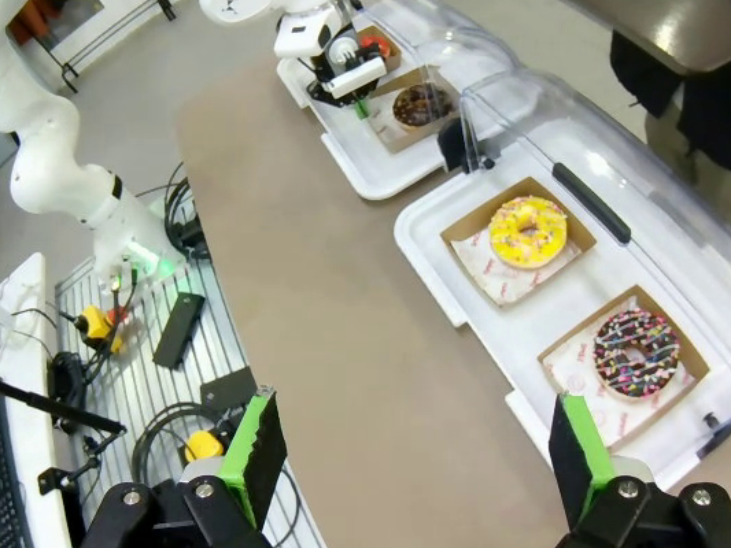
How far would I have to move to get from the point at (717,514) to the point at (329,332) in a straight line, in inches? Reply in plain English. The distance is about 22.2 inches.
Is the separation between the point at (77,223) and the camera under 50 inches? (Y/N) N
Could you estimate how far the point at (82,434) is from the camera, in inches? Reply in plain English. About 33.4 inches.
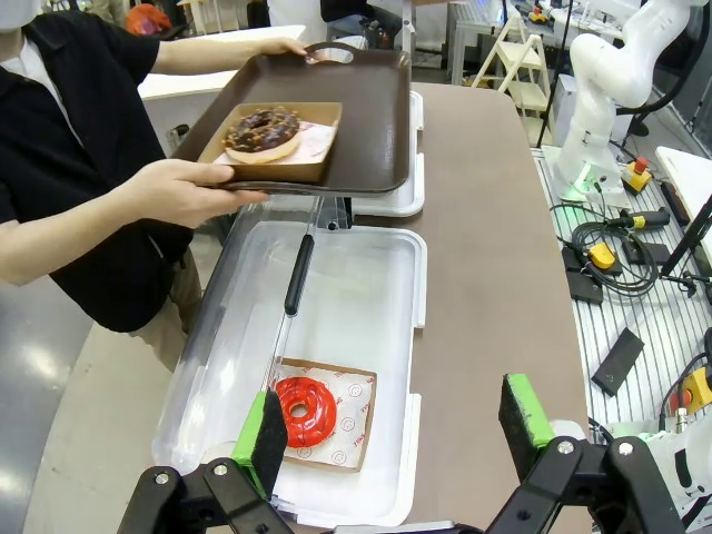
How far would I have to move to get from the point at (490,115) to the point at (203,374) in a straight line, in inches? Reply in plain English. The distance is about 34.4 inches.
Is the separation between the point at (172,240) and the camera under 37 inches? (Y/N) Y
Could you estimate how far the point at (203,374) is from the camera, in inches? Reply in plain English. About 19.1 inches.
